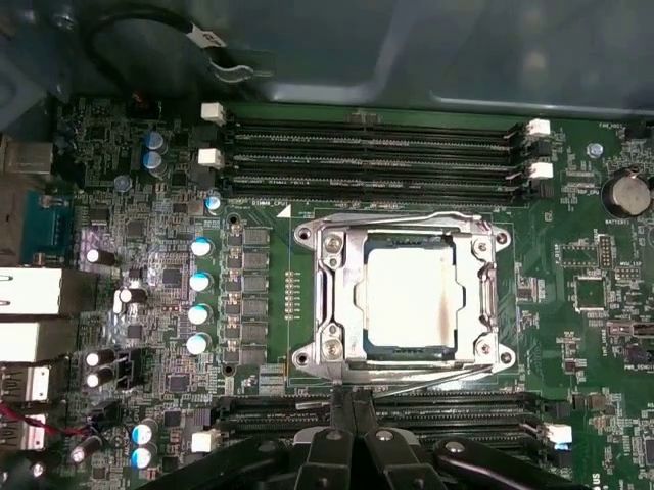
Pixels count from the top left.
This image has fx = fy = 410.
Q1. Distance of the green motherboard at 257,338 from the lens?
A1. Roughly 6.8 in.

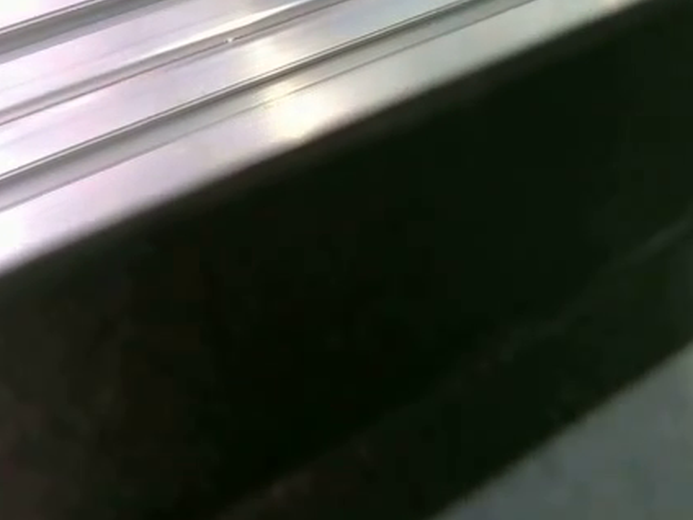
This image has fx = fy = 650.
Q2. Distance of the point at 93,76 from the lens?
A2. Roughly 7.1 in.

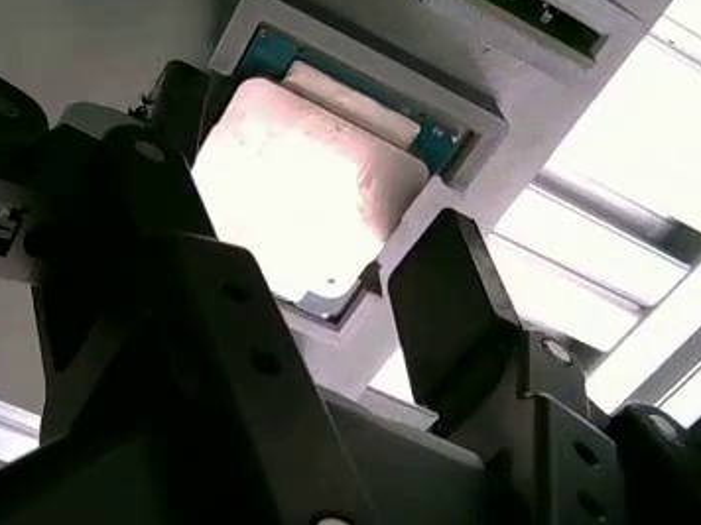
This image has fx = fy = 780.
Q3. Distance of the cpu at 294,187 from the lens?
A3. Roughly 6.1 in.

